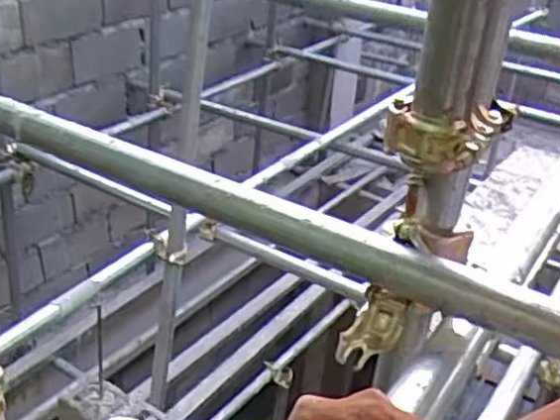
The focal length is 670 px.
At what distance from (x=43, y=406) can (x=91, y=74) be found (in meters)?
1.257

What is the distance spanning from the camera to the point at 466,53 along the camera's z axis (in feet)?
1.663

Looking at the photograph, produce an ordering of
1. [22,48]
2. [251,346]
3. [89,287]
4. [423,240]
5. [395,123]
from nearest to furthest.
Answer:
[395,123] → [423,240] → [89,287] → [22,48] → [251,346]

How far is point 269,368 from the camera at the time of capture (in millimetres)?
2781

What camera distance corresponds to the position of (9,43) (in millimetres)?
2186

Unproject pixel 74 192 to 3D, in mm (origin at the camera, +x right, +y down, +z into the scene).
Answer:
(-800, -67, 2622)

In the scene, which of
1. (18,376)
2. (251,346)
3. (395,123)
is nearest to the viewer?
(395,123)

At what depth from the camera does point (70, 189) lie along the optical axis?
2.606m

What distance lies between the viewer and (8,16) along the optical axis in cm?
209.6

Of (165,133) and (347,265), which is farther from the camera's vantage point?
(165,133)

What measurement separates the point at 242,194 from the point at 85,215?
2.222m

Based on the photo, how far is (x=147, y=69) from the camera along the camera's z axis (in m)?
2.706

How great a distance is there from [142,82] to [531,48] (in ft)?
5.744

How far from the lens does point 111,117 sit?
2714 mm

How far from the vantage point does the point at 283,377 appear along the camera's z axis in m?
2.805

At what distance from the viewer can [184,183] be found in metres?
0.706

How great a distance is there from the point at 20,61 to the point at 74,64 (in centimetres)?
23.4

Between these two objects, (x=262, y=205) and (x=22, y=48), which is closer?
(x=262, y=205)

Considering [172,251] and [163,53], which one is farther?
[163,53]

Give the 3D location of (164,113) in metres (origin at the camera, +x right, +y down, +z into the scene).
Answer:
(-0.448, -0.372, 2.604)

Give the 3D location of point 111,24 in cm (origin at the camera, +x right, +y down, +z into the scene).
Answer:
(-60.5, -66.7, 242.8)

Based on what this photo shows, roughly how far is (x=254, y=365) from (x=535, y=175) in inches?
53.63

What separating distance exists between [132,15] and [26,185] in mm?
732
